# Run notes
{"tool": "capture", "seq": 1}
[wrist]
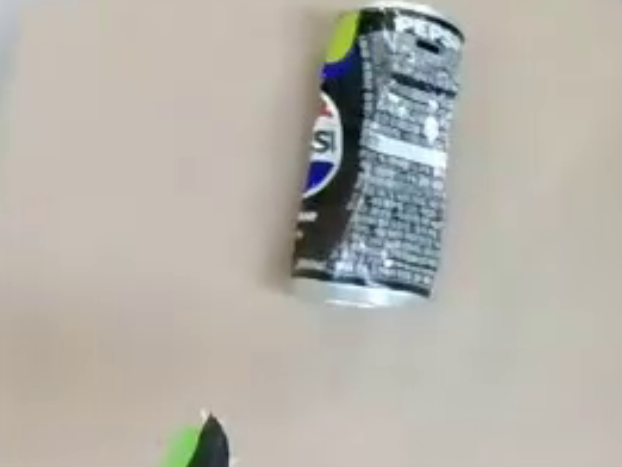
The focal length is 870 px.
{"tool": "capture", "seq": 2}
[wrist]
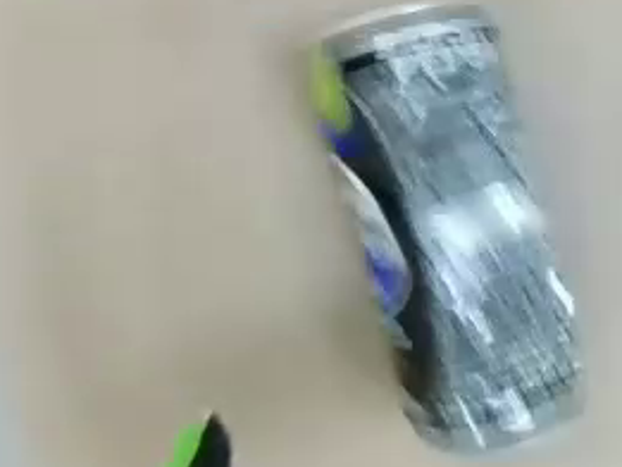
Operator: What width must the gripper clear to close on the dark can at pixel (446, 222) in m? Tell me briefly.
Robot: Looks like 0.048 m.
